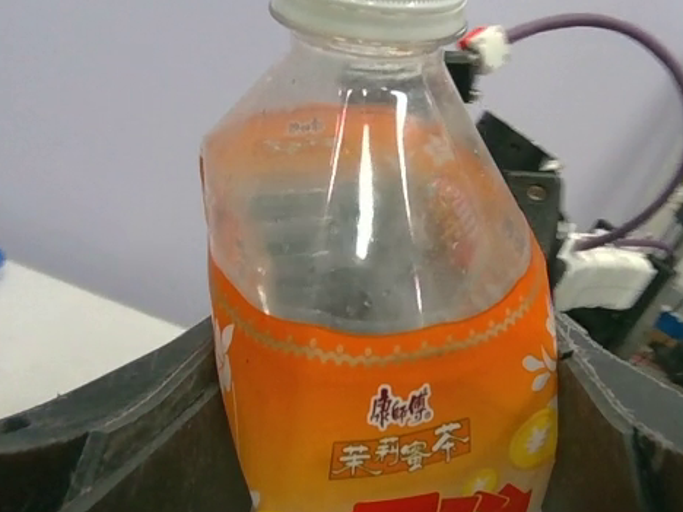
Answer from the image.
Compute the depth of the spot at pixel <196, 375> in camera coordinates.
3.8 in
Need the farther of the spot at pixel <19, 212> and the spot at pixel <174, 412> from the camera.
The spot at pixel <19, 212>
Give the 3D distance separating the spot at pixel <196, 375> and the spot at pixel <174, 412>.
0.4 in
In this image, is the spot at pixel <327, 447> over 2 in away from the camera?
Yes
Guess how far the spot at pixel <235, 419> is from the lens.
3.2 in
